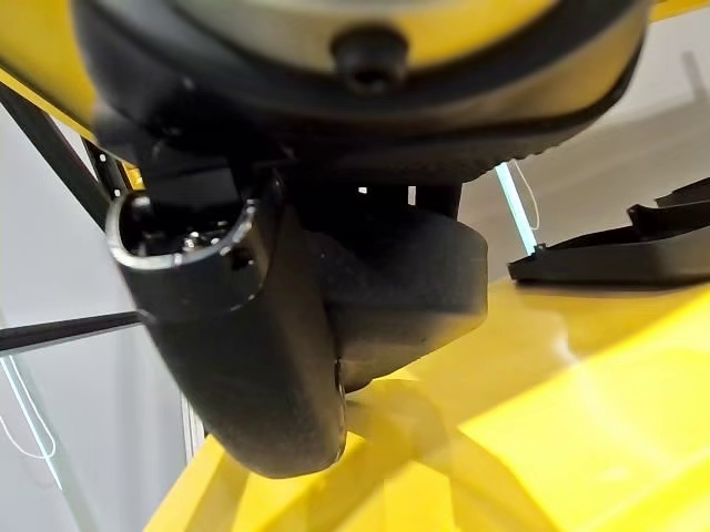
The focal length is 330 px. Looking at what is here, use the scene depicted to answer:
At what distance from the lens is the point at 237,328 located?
0.061 m

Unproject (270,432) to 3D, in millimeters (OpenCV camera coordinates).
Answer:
(-19, 36, 77)

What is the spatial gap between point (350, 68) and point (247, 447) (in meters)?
0.080

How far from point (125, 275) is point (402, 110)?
4.9 cm

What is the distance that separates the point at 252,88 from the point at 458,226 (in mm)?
66

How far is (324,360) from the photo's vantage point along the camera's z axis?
7.6 cm

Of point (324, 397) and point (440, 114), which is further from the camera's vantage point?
point (324, 397)

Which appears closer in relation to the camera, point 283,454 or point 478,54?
point 478,54

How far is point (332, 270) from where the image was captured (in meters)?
0.075

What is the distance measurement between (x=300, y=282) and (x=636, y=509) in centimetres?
16.7

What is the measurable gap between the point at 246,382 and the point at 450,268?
0.057 meters

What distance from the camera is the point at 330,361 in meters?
0.079

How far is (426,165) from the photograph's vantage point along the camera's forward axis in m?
0.060

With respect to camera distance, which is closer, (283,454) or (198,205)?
(198,205)

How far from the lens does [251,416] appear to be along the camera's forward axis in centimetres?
7.3

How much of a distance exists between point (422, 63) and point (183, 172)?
0.134ft

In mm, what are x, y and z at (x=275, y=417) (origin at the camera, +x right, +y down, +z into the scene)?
(-17, 31, 74)

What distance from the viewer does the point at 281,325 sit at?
64 millimetres

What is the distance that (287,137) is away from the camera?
0.175 ft

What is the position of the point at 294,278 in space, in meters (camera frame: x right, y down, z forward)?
(-0.012, 0.000, 0.065)

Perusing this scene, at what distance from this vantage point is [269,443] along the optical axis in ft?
0.258
